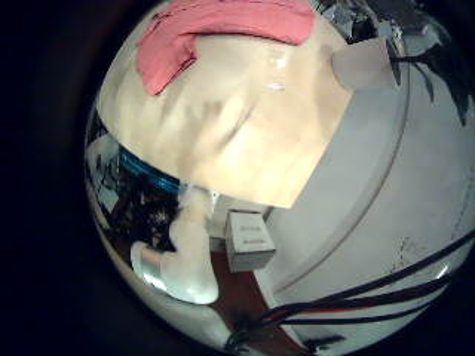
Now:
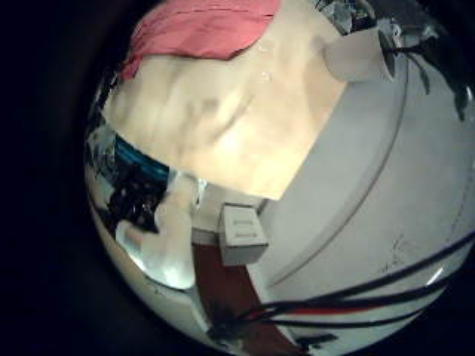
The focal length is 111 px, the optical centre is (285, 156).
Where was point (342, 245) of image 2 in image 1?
[350, 249]
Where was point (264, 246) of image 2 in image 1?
[273, 252]
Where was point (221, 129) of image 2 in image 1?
[234, 142]
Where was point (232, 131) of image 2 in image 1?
[244, 143]
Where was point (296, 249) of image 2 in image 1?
[304, 254]
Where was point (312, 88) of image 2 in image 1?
[321, 97]
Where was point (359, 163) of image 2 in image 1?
[366, 168]
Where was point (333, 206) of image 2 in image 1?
[341, 211]
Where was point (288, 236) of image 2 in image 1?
[296, 241]
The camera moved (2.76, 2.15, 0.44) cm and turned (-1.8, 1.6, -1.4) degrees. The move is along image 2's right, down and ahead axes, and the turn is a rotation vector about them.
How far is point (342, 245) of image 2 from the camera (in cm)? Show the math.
Match in image 1: (350, 249)
Lens distortion: too large to triangulate
Depth ≈ 52.3 cm
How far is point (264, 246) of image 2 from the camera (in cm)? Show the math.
Match in image 1: (273, 252)
Lens distortion: too large to triangulate
Depth ≈ 86.0 cm
